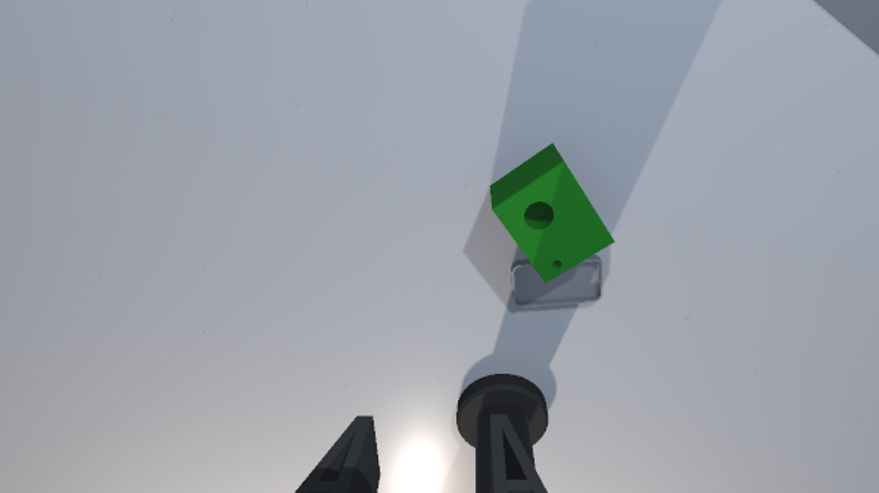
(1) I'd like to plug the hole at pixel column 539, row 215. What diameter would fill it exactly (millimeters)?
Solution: 21 mm
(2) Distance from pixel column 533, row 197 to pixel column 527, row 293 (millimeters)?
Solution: 118 mm
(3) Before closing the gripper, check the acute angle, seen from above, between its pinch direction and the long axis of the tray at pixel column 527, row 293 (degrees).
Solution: 4 degrees
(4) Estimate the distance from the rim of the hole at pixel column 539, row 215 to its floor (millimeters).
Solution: 25 mm
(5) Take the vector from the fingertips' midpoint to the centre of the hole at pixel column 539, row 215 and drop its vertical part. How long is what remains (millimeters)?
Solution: 64 mm
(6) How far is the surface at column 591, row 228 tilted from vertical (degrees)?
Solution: 90 degrees
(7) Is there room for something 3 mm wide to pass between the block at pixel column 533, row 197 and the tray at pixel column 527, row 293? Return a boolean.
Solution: true
